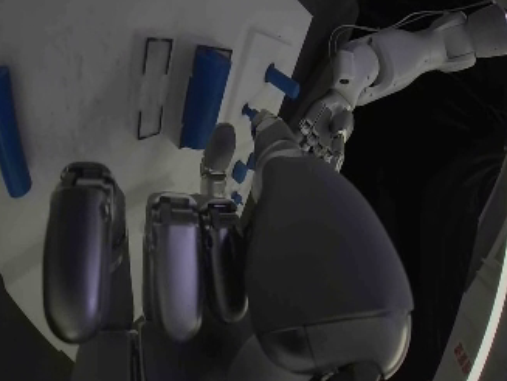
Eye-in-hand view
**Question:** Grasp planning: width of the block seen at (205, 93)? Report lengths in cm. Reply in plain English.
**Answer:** From the image, the width of the block seen at (205, 93) is estimated at 2.5 centimeters.

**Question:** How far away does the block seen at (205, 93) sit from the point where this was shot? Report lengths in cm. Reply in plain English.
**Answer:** Relative to the camera, the block seen at (205, 93) sits at a depth of 14.1 centimeters.

